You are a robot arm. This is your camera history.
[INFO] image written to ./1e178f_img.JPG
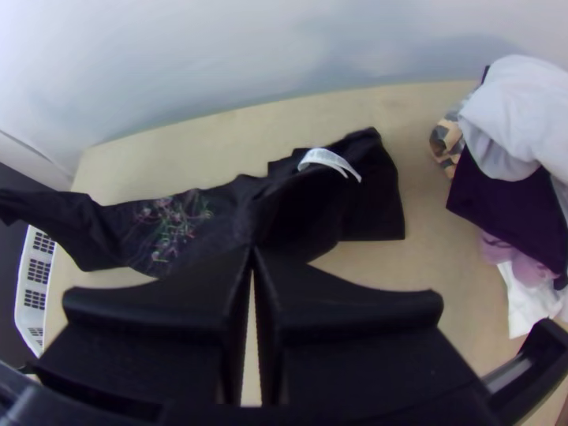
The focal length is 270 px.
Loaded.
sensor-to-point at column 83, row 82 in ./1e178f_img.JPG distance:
42.8 cm
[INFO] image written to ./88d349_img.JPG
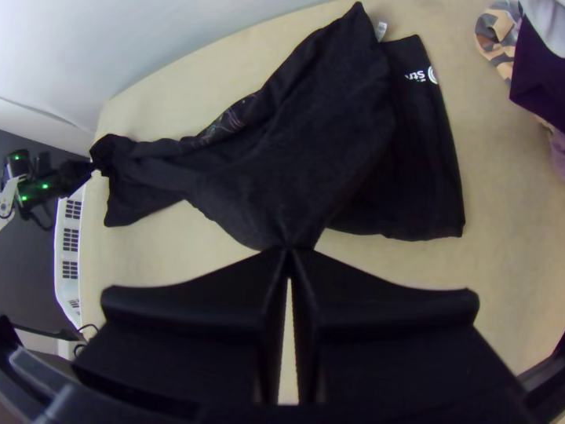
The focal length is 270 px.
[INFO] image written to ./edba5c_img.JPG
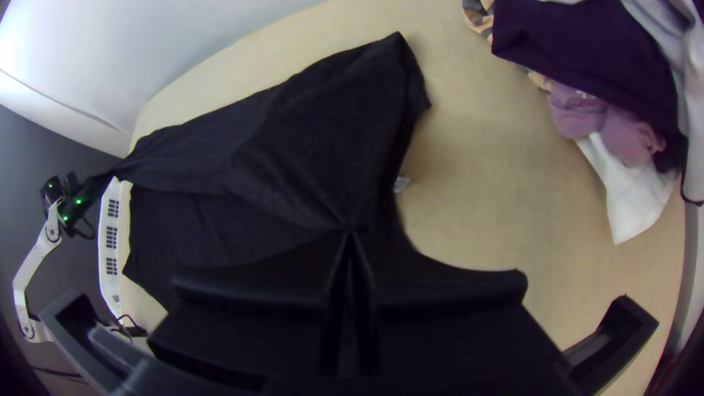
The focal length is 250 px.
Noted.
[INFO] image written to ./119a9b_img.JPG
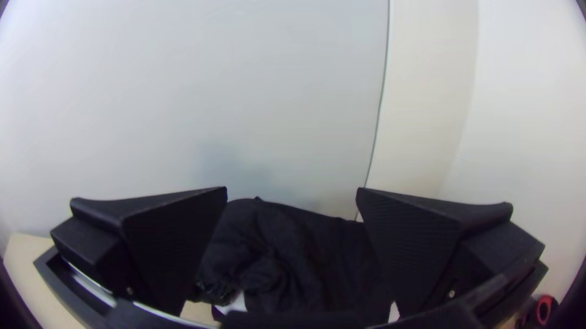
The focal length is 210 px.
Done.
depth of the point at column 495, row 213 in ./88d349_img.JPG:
19.1 cm
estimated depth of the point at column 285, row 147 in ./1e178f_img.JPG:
41.7 cm
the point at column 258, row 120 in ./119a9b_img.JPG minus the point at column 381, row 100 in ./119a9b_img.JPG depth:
-14.1 cm
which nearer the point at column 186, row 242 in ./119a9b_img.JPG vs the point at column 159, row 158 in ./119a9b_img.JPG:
The point at column 186, row 242 in ./119a9b_img.JPG
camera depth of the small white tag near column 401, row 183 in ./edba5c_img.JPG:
22.3 cm
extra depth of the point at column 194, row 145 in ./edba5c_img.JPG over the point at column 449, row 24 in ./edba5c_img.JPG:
11.6 cm
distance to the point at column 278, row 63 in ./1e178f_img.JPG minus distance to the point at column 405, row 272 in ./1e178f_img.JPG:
11.3 cm
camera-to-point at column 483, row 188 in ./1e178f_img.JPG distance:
20.2 cm
